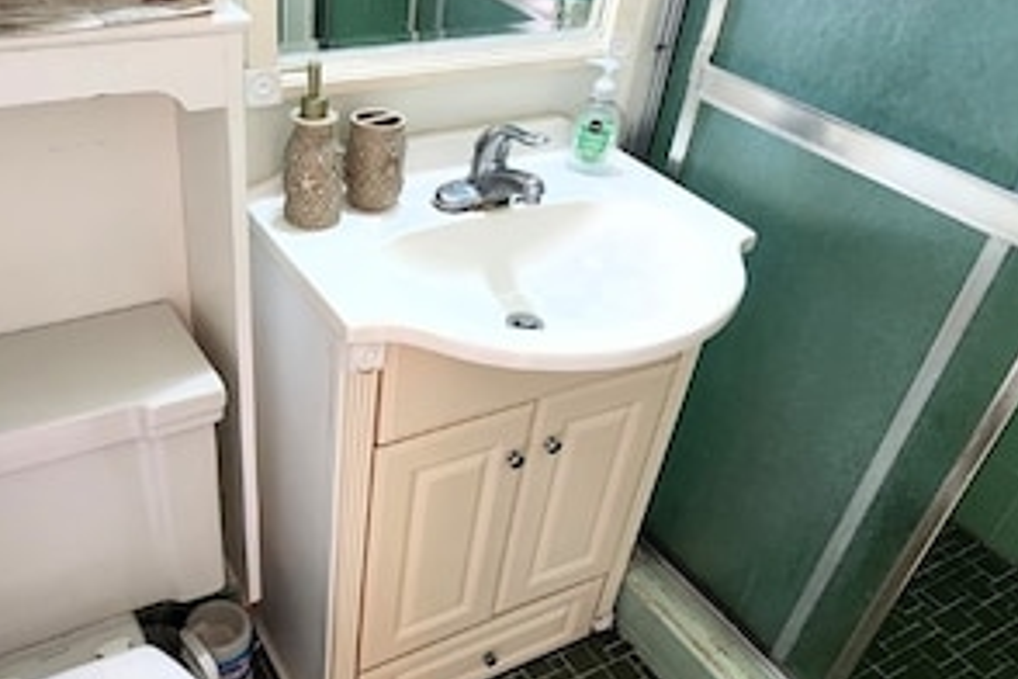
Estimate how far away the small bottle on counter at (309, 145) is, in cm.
119.7
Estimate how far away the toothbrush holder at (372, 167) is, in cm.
124.7
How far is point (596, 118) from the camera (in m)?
1.43
